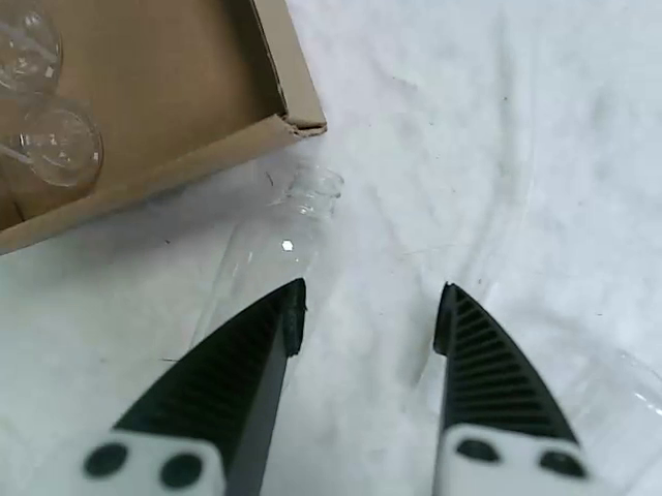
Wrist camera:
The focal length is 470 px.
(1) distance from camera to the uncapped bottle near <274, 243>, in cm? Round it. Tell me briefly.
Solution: The depth of the uncapped bottle near <274, 243> is 20 cm.
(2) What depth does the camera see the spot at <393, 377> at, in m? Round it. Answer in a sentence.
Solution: The spot at <393, 377> appears at a camera distance of 0.20 m.
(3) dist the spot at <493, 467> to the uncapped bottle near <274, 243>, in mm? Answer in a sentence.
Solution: A string stretched from the spot at <493, 467> to the uncapped bottle near <274, 243> would measure 137 mm.
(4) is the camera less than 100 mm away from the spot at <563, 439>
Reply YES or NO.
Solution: YES.
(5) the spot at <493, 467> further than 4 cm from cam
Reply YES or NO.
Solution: YES.
